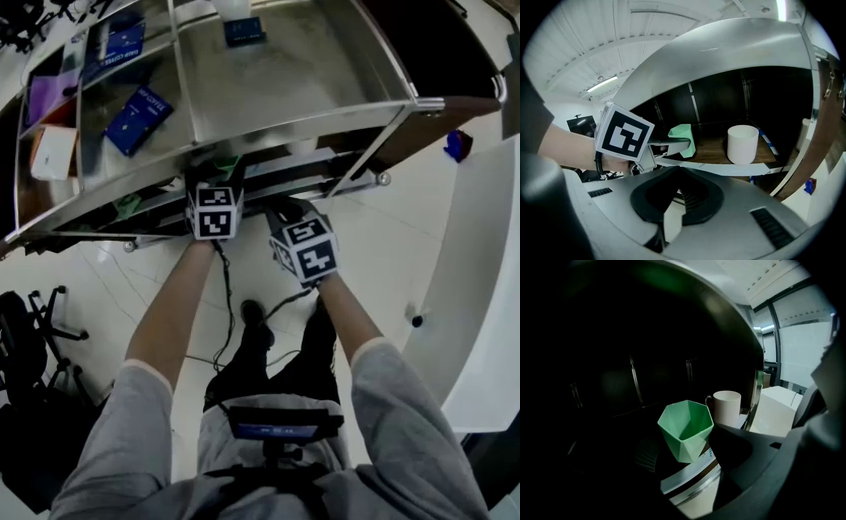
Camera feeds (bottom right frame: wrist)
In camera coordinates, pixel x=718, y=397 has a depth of 8.6 inches.
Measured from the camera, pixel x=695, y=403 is 4.3 inches away.
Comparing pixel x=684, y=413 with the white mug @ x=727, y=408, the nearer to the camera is pixel x=684, y=413.
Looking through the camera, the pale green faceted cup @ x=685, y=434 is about 4.7 inches away.
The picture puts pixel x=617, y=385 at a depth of 12.8 inches.
